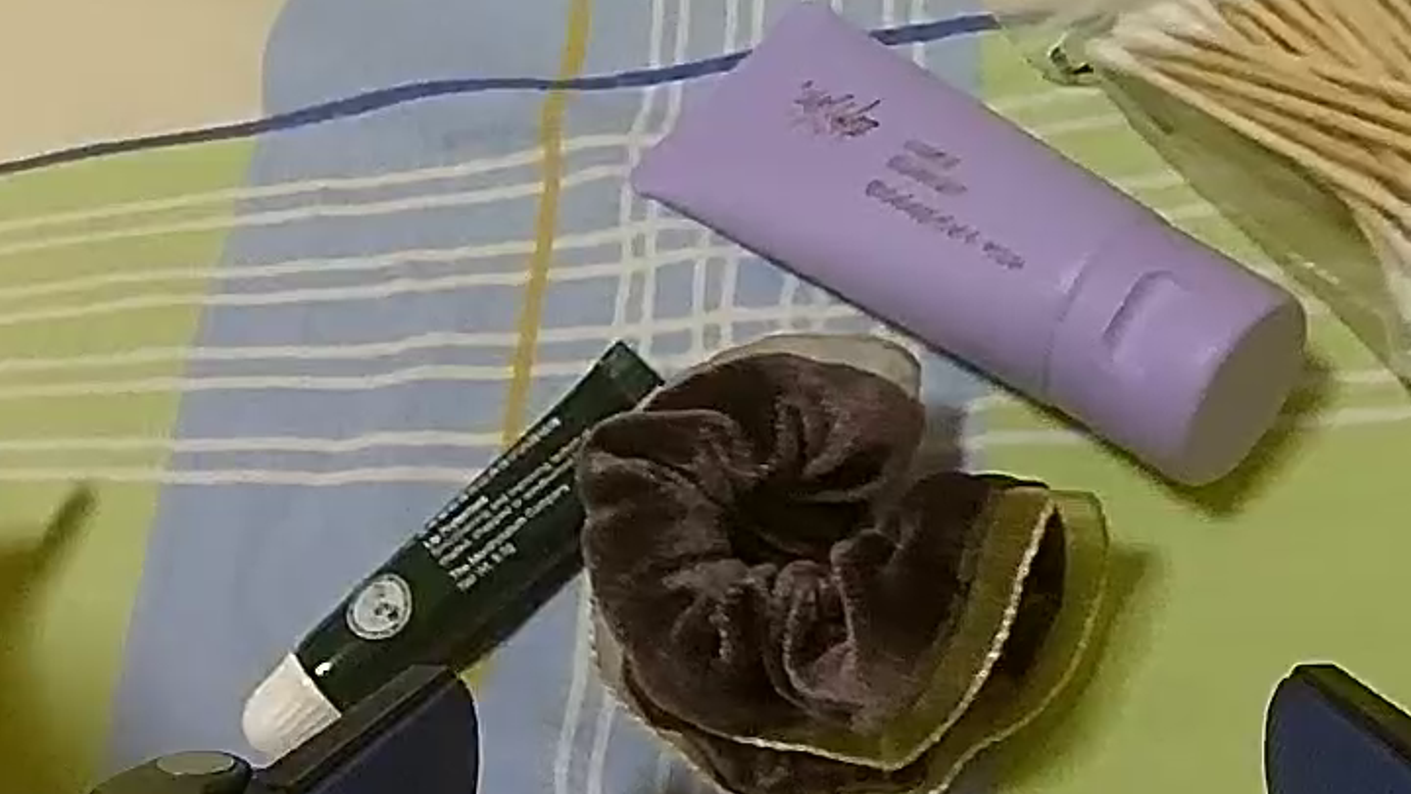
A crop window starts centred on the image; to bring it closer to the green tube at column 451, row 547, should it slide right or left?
left

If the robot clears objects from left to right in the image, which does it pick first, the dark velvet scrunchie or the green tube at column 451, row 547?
the green tube

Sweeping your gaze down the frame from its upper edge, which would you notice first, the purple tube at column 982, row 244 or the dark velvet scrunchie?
the purple tube

